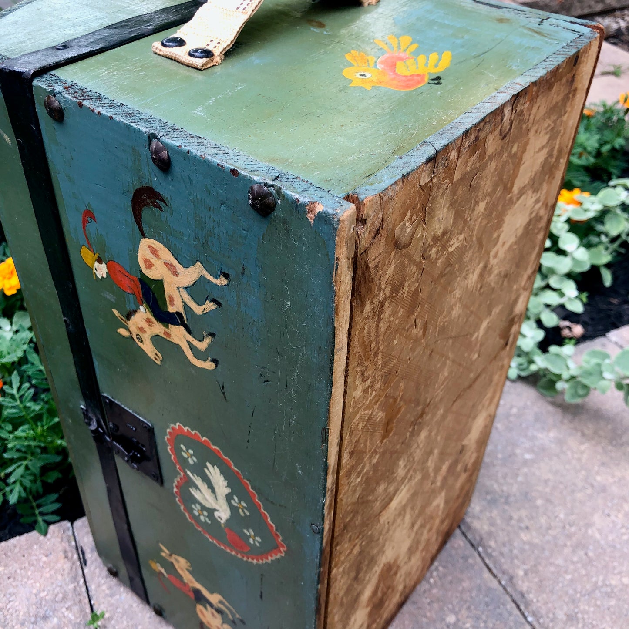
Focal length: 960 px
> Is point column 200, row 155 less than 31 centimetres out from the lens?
no
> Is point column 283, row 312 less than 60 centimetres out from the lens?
yes
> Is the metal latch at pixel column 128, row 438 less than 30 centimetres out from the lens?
no
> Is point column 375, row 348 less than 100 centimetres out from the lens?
yes
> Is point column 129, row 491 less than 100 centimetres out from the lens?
yes
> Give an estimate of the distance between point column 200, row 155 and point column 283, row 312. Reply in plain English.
A string stretched from point column 200, row 155 to point column 283, row 312 would measure 3.0 inches.
